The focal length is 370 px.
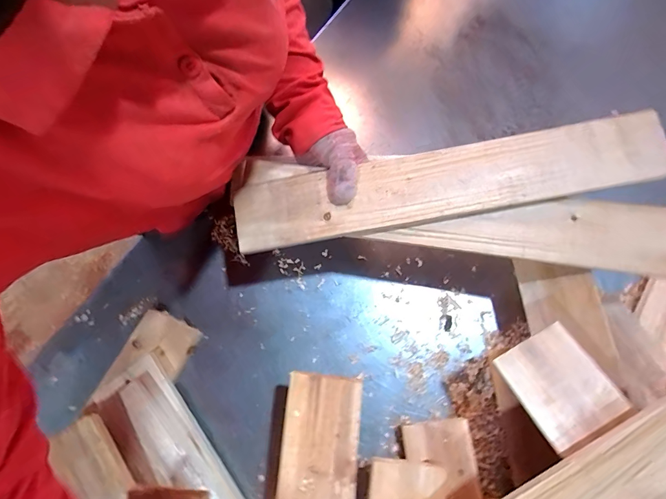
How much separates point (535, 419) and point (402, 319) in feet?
0.646

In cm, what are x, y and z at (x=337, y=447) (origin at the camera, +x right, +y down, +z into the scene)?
(0.6, 20.9, 39.2)

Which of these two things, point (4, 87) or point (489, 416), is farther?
point (489, 416)

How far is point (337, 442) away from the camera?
393 millimetres

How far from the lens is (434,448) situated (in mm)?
430

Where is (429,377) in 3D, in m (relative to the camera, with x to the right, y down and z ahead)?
(0.128, 0.170, 0.485)

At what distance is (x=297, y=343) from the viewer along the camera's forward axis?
0.502 meters

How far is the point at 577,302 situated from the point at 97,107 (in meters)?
0.485

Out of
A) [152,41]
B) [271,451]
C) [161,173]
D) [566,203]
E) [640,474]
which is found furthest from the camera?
[271,451]

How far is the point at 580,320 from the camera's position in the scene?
41.3cm

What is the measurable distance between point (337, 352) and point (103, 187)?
13.96 inches

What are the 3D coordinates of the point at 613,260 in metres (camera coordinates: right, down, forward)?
(0.305, 0.012, 0.390)

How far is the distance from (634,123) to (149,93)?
0.480 meters

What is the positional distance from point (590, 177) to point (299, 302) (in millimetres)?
386

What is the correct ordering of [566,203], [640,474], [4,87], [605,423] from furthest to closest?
1. [566,203]
2. [605,423]
3. [640,474]
4. [4,87]

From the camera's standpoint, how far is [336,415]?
39.8 cm

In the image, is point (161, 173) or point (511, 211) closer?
point (161, 173)

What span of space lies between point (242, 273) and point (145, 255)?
0.487 ft

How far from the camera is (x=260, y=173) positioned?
46.1 centimetres

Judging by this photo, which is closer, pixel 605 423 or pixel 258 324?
pixel 605 423

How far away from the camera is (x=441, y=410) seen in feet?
1.543

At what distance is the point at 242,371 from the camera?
493 millimetres

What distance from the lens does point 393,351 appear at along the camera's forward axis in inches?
19.52
